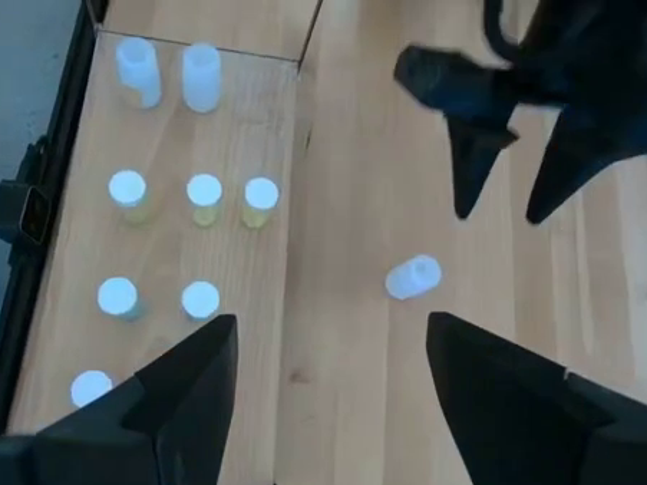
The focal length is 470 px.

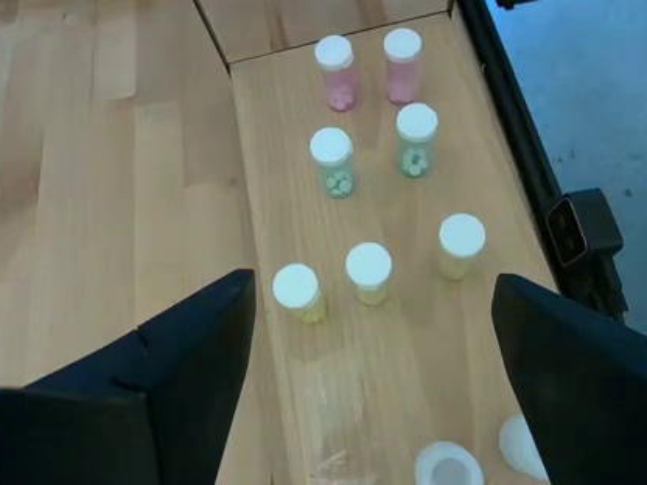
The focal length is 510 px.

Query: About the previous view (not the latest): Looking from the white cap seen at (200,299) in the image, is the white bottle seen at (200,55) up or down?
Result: up
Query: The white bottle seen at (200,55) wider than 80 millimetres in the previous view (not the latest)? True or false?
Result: false
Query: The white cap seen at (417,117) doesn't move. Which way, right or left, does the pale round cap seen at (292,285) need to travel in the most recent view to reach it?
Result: right
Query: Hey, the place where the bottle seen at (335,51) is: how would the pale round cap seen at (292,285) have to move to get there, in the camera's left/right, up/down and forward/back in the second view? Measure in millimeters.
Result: 25 to the right / 156 up / 63 forward
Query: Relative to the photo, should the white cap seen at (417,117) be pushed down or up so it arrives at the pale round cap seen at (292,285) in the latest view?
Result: down
